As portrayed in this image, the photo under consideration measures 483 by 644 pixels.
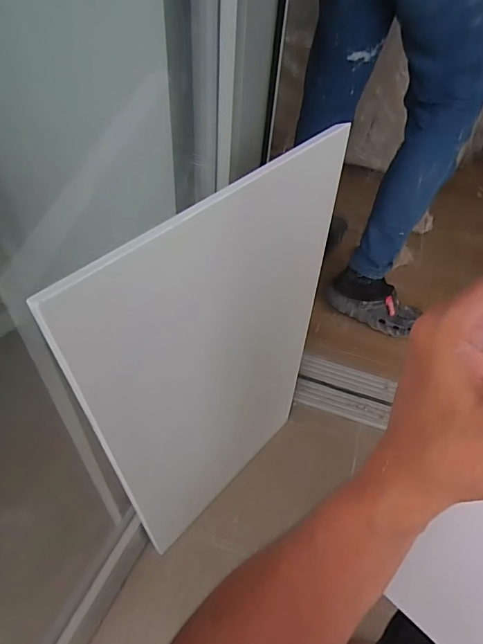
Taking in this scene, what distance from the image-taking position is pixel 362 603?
242mm

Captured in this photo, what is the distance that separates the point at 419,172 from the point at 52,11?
2.912 feet

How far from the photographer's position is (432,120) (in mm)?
850

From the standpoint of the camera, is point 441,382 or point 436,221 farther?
point 436,221

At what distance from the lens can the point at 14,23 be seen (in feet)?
3.006

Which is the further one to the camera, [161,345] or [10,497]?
[10,497]

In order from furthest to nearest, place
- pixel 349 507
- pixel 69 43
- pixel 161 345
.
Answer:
pixel 69 43 > pixel 161 345 > pixel 349 507

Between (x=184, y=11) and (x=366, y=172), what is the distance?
113.5 centimetres

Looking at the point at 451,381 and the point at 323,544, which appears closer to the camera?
the point at 451,381

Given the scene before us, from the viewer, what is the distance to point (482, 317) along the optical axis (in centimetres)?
20.5

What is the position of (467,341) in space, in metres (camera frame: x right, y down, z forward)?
(0.108, 0.009, 0.203)

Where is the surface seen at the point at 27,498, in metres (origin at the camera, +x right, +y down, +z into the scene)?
(-0.565, 0.464, 1.121)

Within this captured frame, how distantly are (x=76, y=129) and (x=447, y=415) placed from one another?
1.273 meters

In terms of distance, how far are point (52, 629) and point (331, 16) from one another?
1148 millimetres

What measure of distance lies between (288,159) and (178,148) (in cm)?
20.2

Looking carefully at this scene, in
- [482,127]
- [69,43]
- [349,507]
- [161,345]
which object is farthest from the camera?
[482,127]

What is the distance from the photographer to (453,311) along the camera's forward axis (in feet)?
0.680

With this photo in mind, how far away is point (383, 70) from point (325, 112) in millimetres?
527

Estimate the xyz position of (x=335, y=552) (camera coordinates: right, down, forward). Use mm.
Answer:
(53, 129, 238)

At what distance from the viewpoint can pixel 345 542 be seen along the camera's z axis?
235 mm

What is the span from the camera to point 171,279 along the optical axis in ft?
1.258

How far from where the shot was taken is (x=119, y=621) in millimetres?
764

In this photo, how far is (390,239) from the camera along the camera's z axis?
982mm
